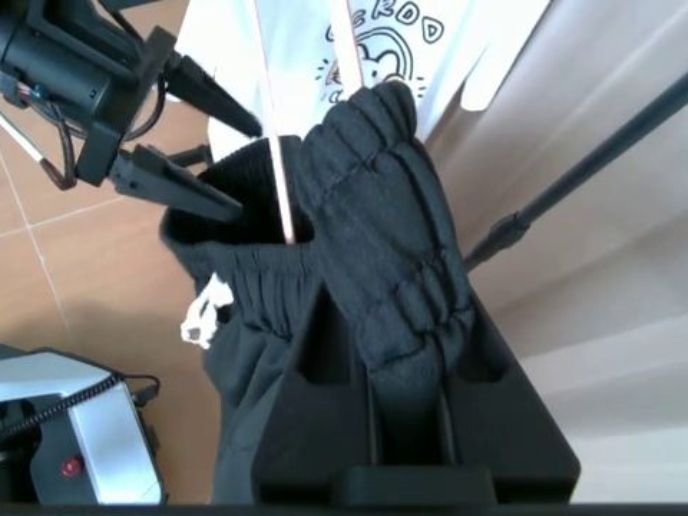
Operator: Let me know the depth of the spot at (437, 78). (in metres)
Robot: 0.741 m
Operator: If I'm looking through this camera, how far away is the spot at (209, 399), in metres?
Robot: 1.138 m
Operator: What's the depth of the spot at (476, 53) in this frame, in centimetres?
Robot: 72.4 cm
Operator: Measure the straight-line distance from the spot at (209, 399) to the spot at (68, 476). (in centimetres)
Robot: 36.5 cm
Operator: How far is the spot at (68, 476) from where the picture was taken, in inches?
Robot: 31.9 in
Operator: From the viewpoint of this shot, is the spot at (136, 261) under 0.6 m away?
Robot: no
